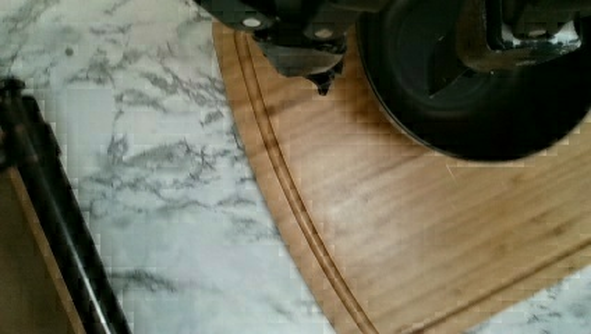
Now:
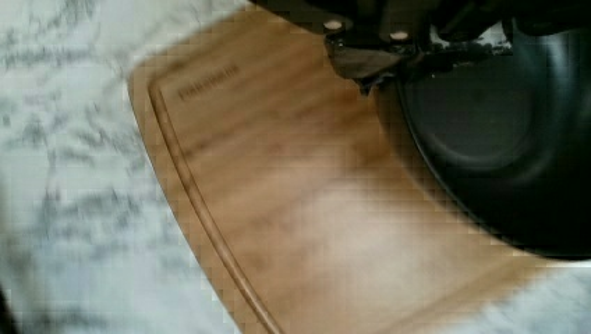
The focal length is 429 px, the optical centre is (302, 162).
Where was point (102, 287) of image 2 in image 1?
[170, 241]
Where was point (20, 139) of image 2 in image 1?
[81, 78]
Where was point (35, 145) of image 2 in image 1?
[99, 86]
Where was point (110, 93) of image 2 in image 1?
[186, 34]
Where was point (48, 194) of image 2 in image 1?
[114, 140]
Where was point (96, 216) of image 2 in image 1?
[166, 169]
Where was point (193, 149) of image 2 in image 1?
[275, 104]
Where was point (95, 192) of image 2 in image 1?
[166, 143]
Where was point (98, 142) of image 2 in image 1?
[170, 87]
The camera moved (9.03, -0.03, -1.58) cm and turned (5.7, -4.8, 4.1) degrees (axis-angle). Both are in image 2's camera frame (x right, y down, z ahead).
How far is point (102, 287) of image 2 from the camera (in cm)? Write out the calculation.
Same point in image 1: (170, 241)
Lens distortion: small
Without the rotation = (170, 241) rotated by (-5.7, 4.8, -4.1) degrees = (213, 292)
Shift in x = 213 - 102 = 111 px
Pixels from centre = 213 - 302 = -89 px
Depth = (focal length * move right - pixels from centre * move ahead) / shift = (429 * 9.03 - (-89) * (-1.58)) / 111 = (3873.87 - 140.62) / 111 = 3733.25 / 111 = 33.6 cm
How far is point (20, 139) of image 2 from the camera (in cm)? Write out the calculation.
Same point in image 1: (81, 78)
Lens distortion: small
Without the rotation = (81, 78) rotated by (-5.7, 4.8, -4.1) degrees = (123, 138)
Shift in x = 123 - 20 = 103 px
Pixels from centre = 123 - 302 = -179 px
Depth = (focal length * move right - pixels from centre * move ahead) / shift = (429 * 9.03 - (-179) * (-1.58)) / 103 = (3873.87 - 282.82) / 103 = 3591.05 / 103 = 34.9 cm
